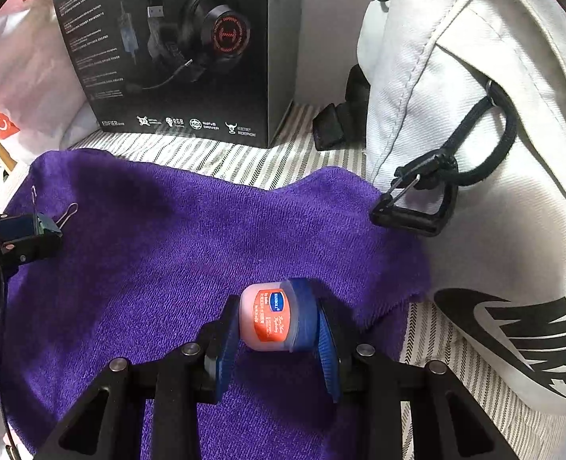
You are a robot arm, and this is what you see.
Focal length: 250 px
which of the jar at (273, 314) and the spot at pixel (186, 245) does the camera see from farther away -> The spot at pixel (186, 245).
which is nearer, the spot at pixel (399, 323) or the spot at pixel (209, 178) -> The spot at pixel (399, 323).
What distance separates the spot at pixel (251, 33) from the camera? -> ~0.113 metres.
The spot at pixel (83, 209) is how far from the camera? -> ~0.152 metres.
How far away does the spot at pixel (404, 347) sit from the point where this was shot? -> ~0.119 metres.
